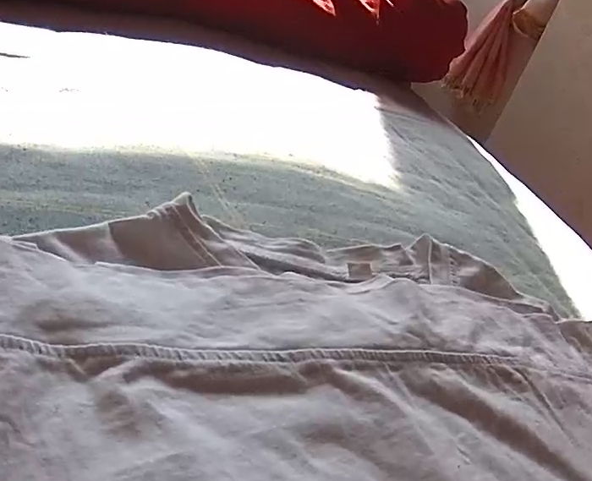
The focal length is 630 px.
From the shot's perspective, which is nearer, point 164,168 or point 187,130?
point 164,168

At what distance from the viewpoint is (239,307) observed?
0.934 feet

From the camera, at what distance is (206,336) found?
25.9 centimetres

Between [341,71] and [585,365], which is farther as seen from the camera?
[341,71]

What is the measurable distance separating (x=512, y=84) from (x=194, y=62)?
1.701 m

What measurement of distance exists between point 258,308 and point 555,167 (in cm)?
176.1

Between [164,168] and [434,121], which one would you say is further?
[434,121]

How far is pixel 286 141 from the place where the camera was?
0.517 m

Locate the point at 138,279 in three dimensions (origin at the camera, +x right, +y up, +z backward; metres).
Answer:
(-0.069, -0.017, -0.270)

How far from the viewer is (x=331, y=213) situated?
0.426 meters

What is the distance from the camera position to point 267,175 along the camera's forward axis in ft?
1.434

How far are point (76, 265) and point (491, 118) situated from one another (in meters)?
2.050

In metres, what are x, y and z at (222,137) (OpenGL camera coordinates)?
(-0.053, 0.078, -0.469)

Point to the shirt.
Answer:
(191, 395)

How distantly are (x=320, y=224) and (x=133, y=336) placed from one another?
188 mm

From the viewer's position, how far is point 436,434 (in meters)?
0.270

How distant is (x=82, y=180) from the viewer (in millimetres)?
333

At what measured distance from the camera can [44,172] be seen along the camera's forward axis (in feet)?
1.071
